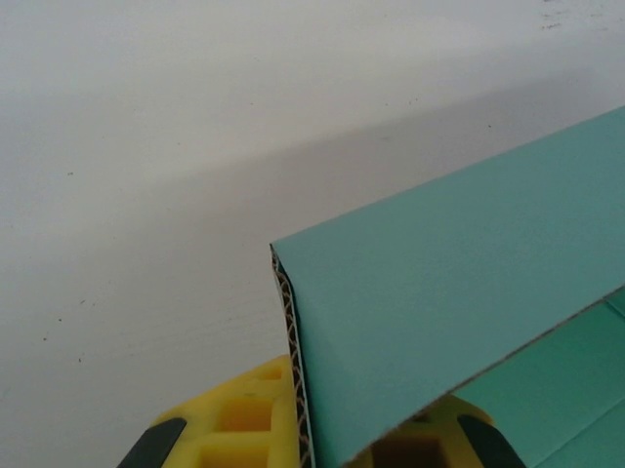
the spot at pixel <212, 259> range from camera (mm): 172
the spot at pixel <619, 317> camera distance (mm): 168
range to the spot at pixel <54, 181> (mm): 183
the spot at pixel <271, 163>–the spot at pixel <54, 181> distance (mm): 105
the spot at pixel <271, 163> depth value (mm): 196
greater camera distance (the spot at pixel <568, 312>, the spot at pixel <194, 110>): spot at pixel <194, 110>
